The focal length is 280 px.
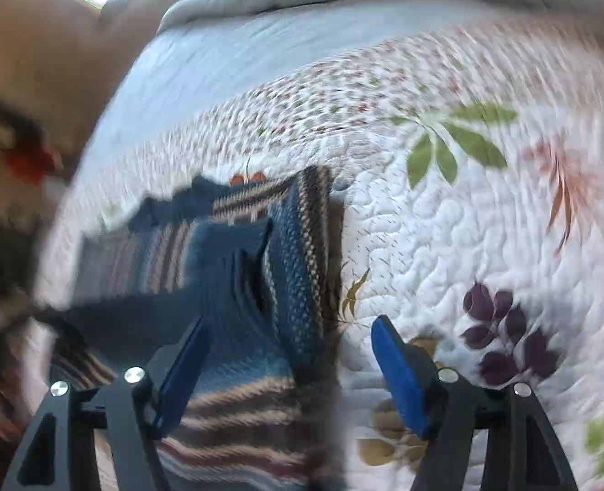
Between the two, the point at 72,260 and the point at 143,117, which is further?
the point at 143,117

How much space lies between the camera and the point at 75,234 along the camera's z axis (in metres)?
0.510

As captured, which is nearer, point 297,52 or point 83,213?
point 297,52

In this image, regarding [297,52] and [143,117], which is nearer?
[297,52]

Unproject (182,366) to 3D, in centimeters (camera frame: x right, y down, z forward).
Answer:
(-4.0, 4.0, 8.3)

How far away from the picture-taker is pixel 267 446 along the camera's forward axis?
0.454 feet

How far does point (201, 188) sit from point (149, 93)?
2.049 feet

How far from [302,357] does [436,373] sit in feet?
0.342

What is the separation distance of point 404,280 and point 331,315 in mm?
56

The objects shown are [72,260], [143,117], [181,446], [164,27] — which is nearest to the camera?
[181,446]

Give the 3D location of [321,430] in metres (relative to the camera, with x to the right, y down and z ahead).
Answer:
(0.014, 0.125, 0.163)

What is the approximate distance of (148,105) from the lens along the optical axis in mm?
629

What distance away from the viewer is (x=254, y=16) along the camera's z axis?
1.862 feet

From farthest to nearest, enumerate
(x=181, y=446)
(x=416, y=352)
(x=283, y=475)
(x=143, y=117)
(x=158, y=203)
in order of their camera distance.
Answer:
(x=143, y=117), (x=158, y=203), (x=181, y=446), (x=283, y=475), (x=416, y=352)

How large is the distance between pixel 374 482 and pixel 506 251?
176 mm

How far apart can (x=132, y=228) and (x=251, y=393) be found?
320mm

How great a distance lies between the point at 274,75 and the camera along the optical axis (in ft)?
1.245

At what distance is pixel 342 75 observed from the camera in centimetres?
30.1

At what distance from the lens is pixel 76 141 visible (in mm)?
1644

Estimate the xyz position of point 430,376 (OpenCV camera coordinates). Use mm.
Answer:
(40, 40, 74)

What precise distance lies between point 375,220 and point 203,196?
19.5 centimetres

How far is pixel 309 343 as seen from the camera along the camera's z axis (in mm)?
168

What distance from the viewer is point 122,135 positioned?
2.068 feet
